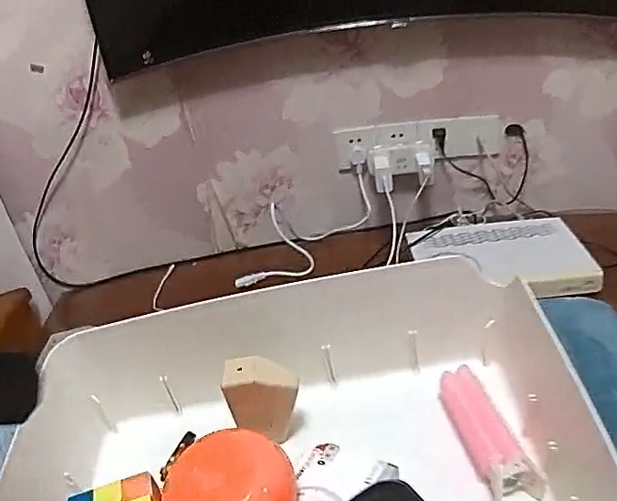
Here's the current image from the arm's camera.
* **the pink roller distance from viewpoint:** 0.307 meters
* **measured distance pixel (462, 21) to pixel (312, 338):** 0.871 meters
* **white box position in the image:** (343, 466)
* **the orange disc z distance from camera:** 0.260 meters
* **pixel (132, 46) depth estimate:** 0.993 meters
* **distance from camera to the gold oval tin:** No gold oval tin in this image
